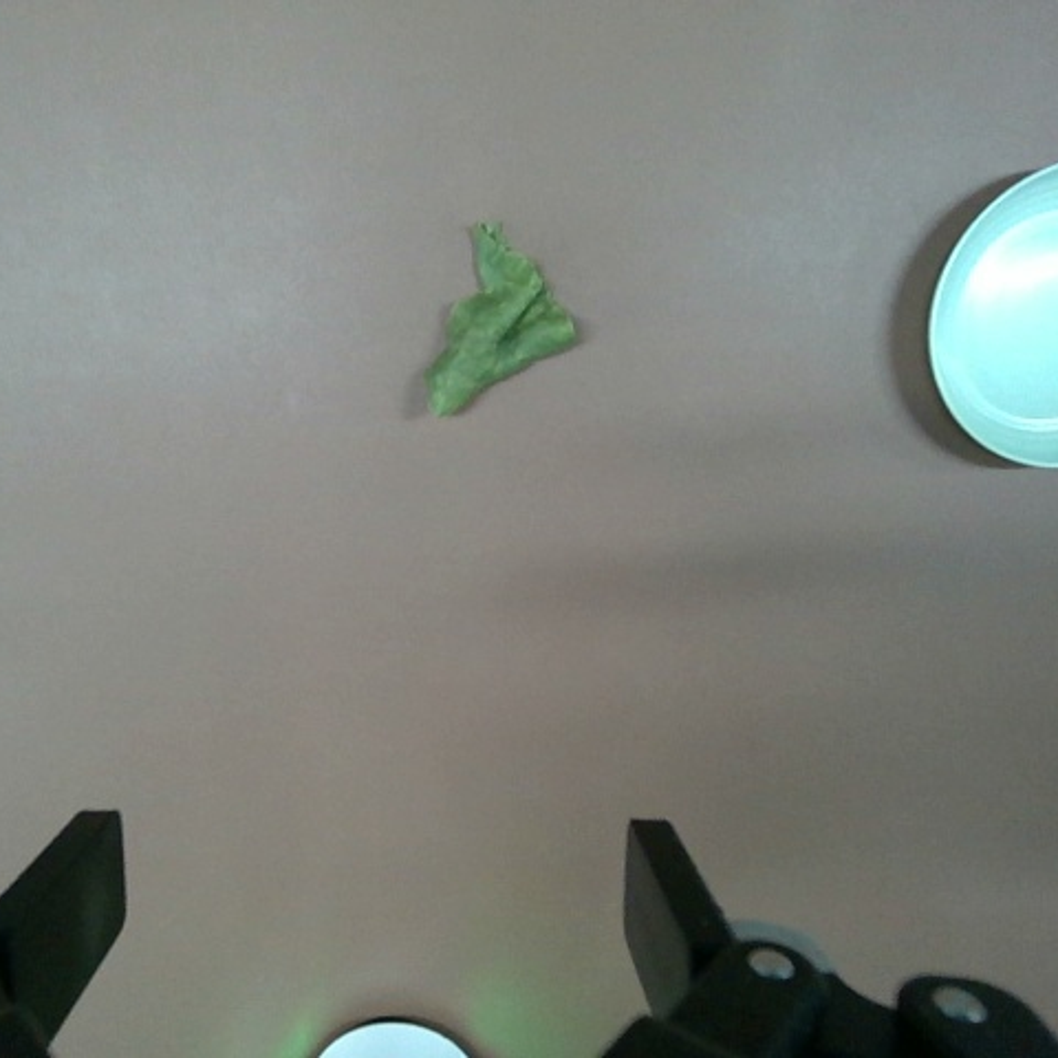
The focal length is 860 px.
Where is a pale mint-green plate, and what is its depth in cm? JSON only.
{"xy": [1039, 309], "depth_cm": 57.3}
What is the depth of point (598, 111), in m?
0.55
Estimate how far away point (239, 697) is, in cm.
64.6
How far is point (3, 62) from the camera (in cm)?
54.9
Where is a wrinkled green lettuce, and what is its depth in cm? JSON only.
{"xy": [501, 351], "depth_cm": 57.2}
